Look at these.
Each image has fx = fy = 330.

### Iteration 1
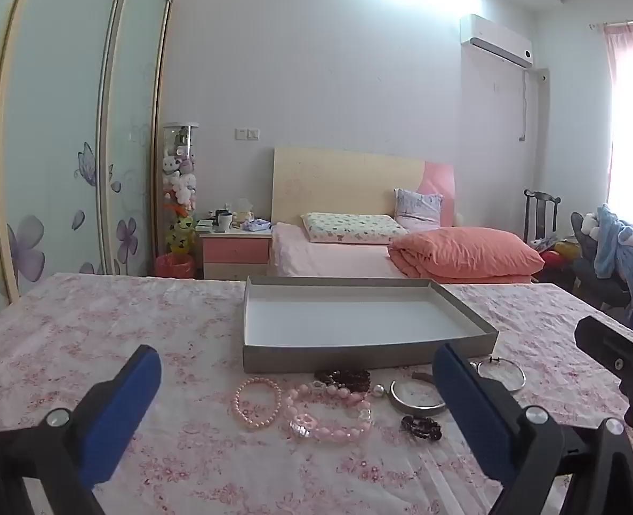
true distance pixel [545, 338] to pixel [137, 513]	2 ft
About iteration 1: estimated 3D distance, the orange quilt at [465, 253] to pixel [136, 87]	7 ft

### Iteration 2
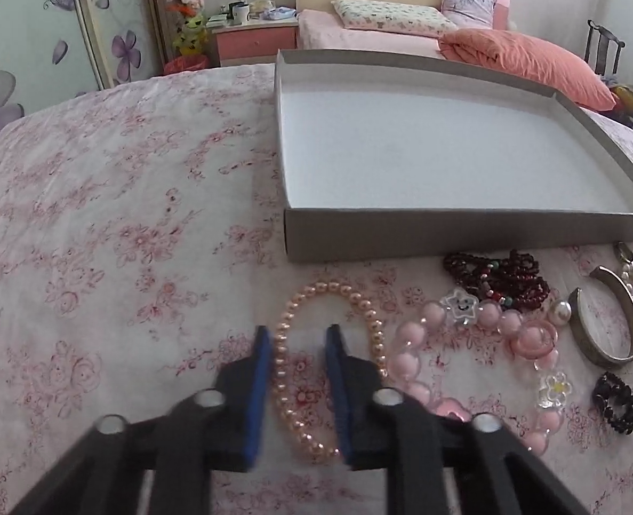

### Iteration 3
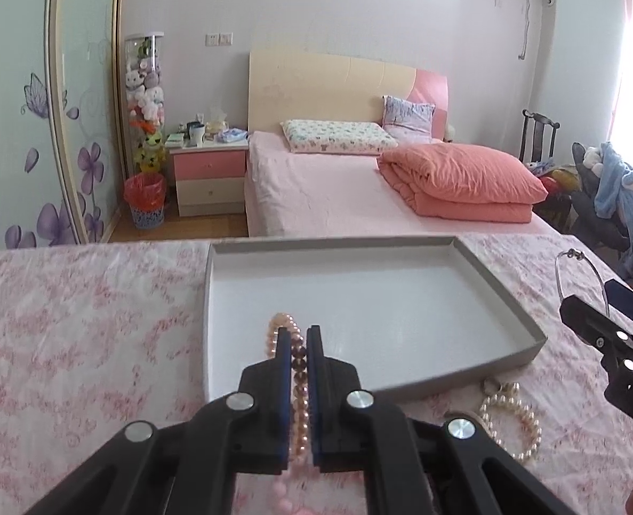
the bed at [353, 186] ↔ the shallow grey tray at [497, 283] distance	4 ft
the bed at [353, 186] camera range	5 ft
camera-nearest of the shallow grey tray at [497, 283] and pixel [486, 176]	The shallow grey tray at [497, 283]
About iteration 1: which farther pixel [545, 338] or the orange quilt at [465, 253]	The orange quilt at [465, 253]
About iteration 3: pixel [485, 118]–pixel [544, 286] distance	9 ft
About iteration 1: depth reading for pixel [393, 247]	6 ft
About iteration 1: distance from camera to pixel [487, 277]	5 ft
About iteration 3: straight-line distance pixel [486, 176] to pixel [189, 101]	6 ft
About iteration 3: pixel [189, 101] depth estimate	6 ft
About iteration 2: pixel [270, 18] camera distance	5 ft
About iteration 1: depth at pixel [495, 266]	4 ft
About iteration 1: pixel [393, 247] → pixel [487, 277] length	2 ft
